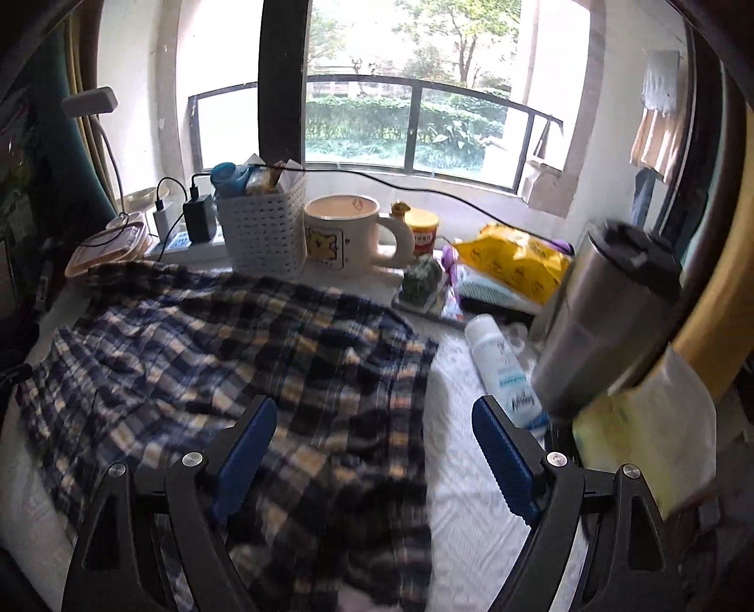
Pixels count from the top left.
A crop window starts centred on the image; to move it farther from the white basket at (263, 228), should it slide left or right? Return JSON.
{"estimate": "right"}
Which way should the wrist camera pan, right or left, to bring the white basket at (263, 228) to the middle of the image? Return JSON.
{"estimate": "left"}
